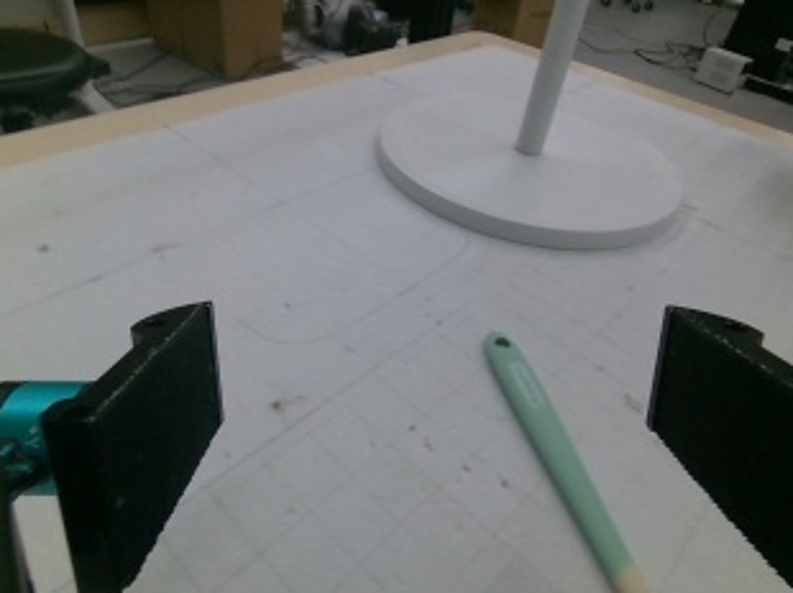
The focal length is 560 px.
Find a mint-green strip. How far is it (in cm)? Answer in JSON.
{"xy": [530, 402], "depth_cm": 22.2}
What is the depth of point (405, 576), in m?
0.170
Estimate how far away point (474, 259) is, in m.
0.300
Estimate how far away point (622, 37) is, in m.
3.121
